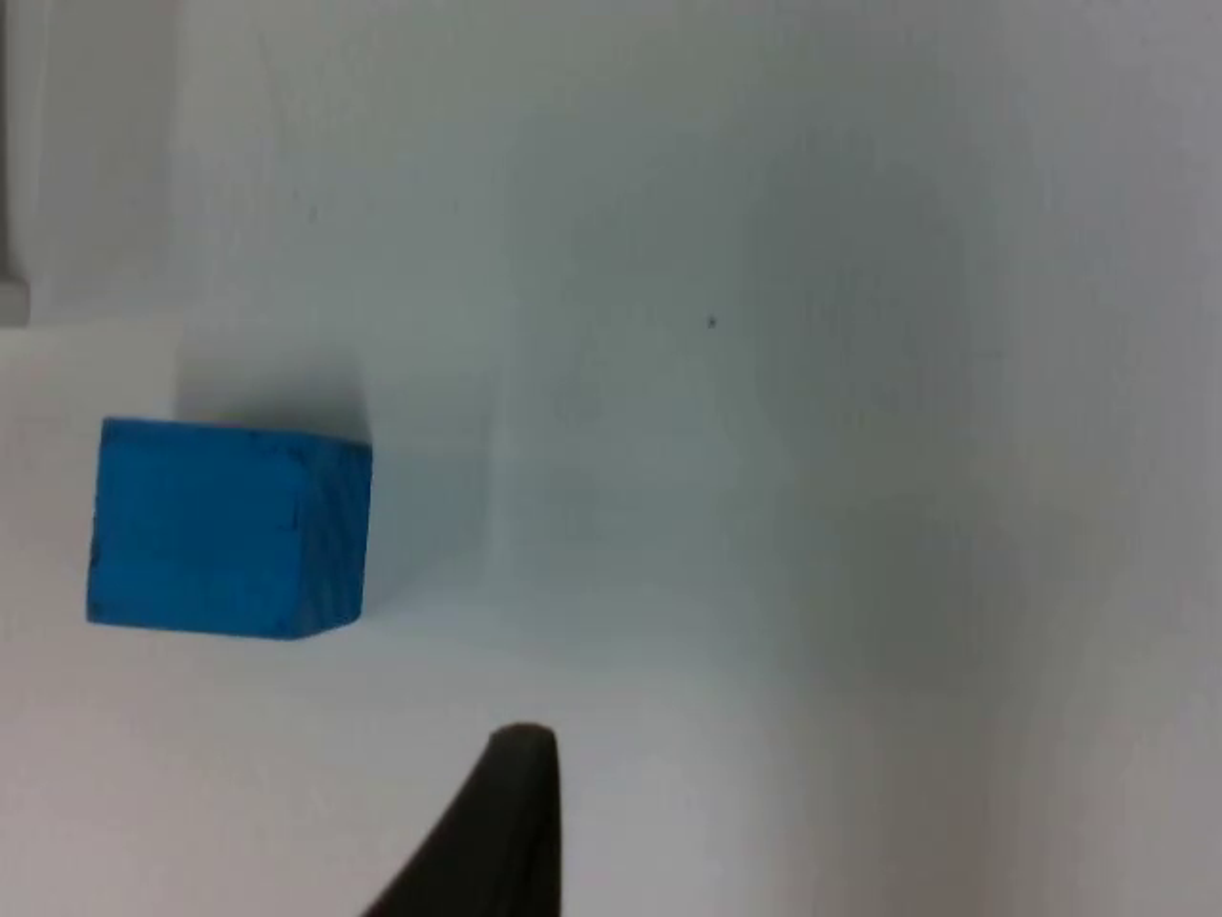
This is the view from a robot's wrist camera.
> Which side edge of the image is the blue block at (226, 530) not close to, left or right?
Right.
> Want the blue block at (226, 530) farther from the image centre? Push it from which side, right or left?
Right.
